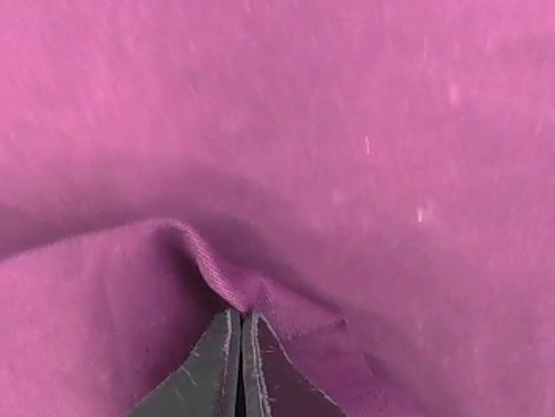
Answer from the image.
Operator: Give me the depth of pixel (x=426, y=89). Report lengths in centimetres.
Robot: Roughly 15cm.
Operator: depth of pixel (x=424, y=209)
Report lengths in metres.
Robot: Roughly 0.16m.
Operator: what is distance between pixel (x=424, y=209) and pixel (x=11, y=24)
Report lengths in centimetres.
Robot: Roughly 12cm.
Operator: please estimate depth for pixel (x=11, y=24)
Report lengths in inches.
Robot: Roughly 6in.
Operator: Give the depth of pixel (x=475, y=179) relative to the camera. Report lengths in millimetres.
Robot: Roughly 154mm.
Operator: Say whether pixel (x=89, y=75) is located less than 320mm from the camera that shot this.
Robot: Yes.
